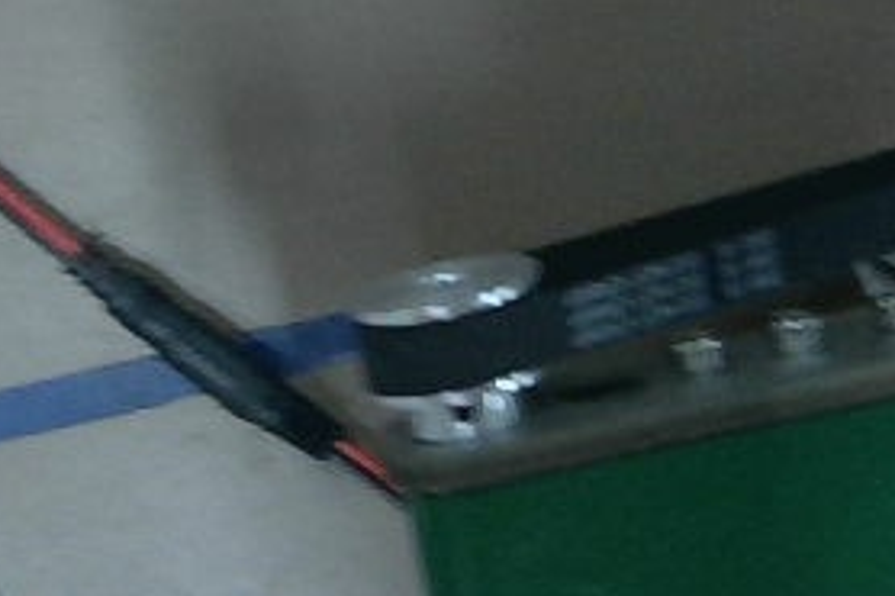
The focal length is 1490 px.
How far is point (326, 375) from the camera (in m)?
0.28
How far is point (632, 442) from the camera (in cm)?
20.6
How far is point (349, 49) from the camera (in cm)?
26.9
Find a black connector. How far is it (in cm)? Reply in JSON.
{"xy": [230, 365], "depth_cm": 27.2}
